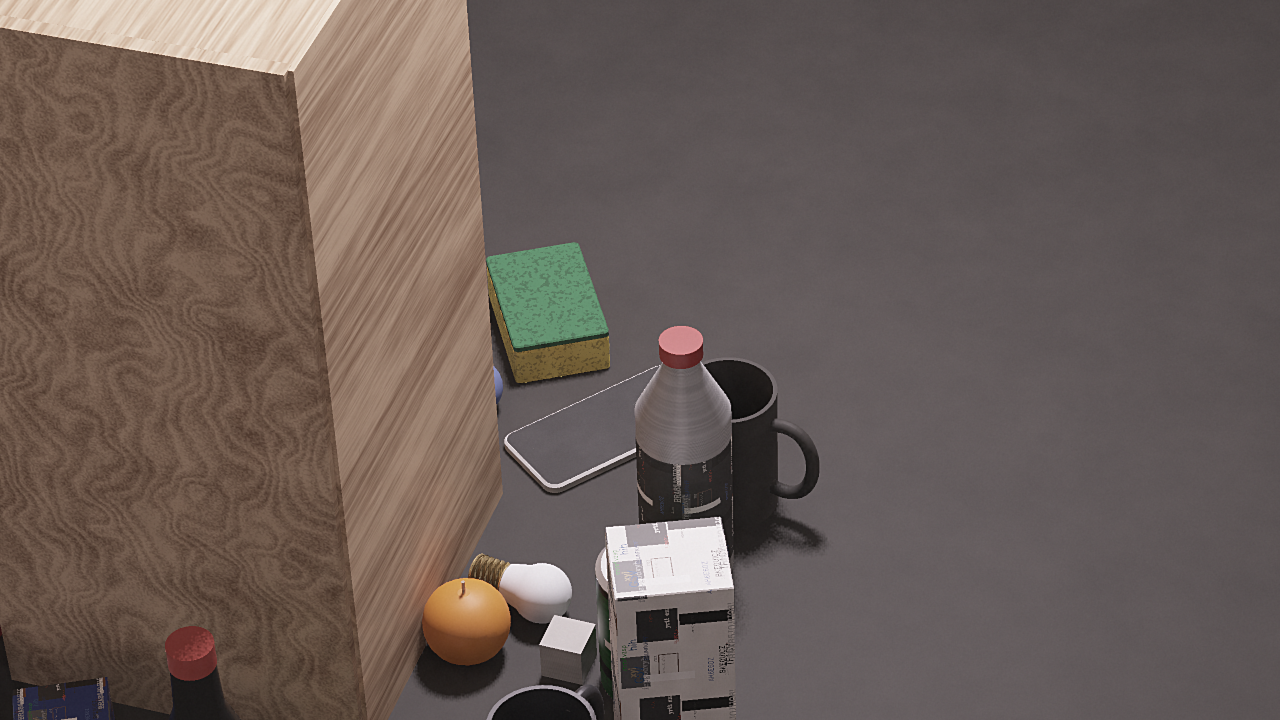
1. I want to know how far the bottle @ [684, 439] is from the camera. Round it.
2.4 m
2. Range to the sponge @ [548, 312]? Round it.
2.7 m
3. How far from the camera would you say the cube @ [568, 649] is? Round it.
2.4 m
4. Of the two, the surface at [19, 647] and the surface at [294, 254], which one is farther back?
the surface at [19, 647]
